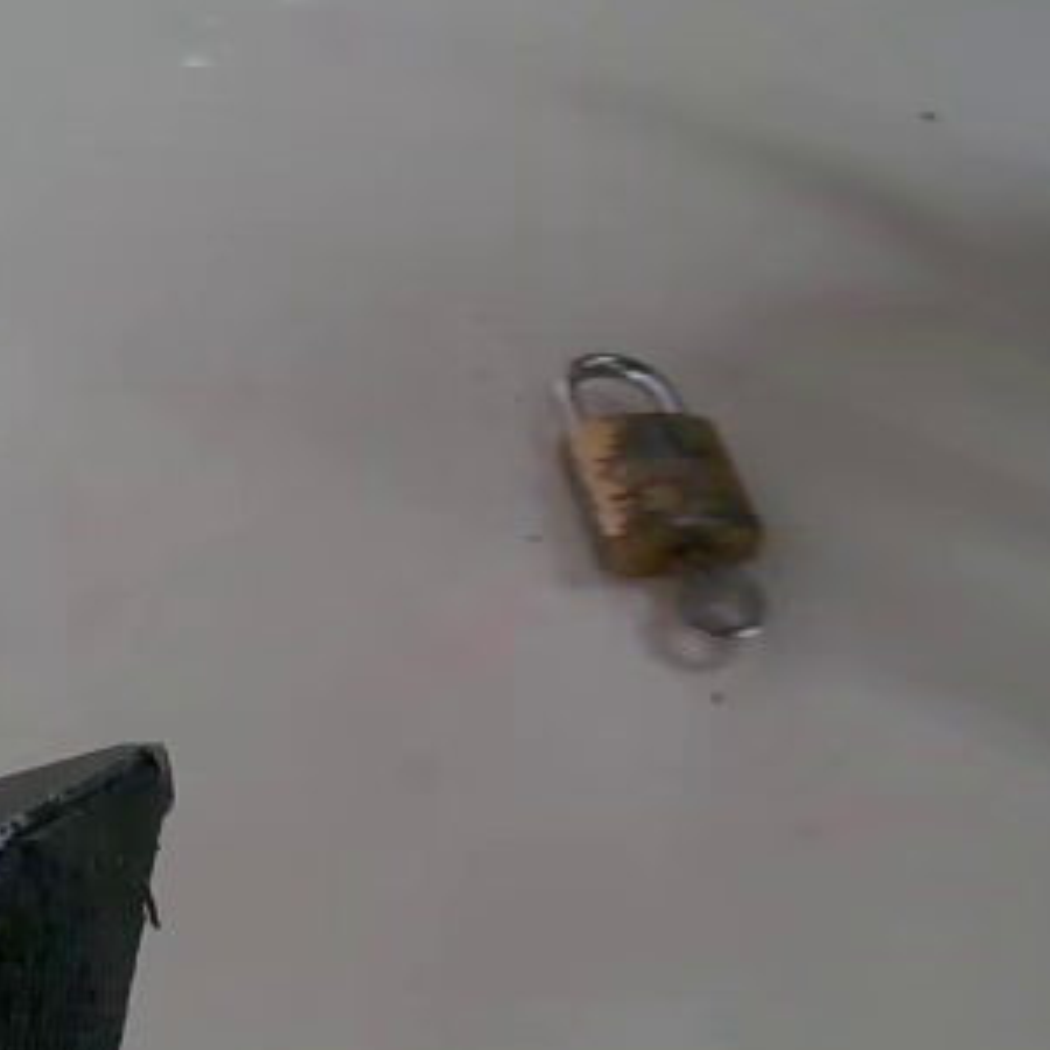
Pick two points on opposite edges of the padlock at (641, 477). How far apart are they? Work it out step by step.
Real size ≈ 2.3 cm
Edges: (577, 505), (722, 443)
Size in the image = sqrt((722 - 577)^2 + (505 - 443)^2) = 158 px
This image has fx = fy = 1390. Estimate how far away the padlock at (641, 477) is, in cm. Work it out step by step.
Depth = focal length * real size / size in the image = 1390 * 2.3 / 158 = 20.2 cm
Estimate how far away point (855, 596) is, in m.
0.191
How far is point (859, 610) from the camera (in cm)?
19.0
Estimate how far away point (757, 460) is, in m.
0.206
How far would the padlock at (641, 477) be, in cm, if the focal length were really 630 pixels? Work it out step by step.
Depth = focal length * real size / size in the image = 630 * 2.3 / 158 = 9.2 cm
